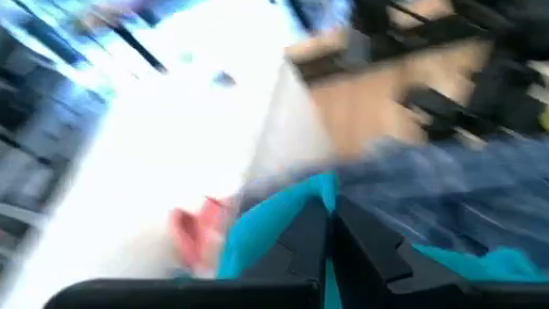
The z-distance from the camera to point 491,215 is 31 centimeters.
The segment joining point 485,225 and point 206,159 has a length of 47 centimeters.
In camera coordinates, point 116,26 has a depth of 252 centimeters.
